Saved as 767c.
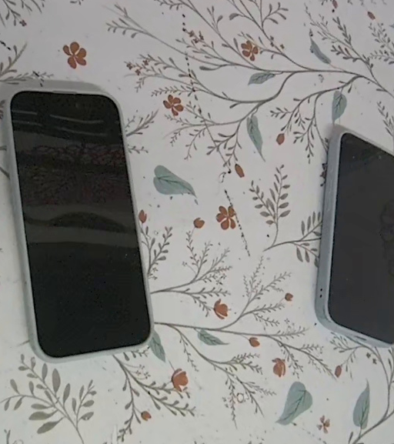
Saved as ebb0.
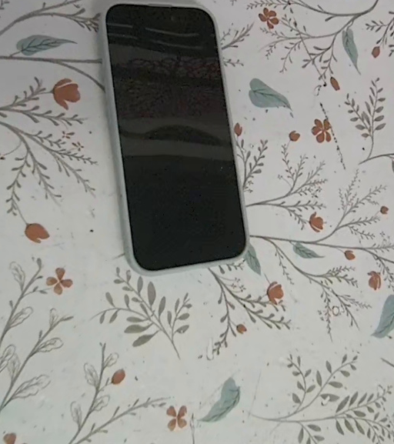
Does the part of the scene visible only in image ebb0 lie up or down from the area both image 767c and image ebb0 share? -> Down.
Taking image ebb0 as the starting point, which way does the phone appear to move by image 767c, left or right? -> Left.
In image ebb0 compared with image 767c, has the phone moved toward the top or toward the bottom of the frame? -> Toward the top.
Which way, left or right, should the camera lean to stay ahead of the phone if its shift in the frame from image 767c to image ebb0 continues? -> Right.
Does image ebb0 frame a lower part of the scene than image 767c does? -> Yes.
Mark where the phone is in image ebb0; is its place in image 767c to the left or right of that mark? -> Left.
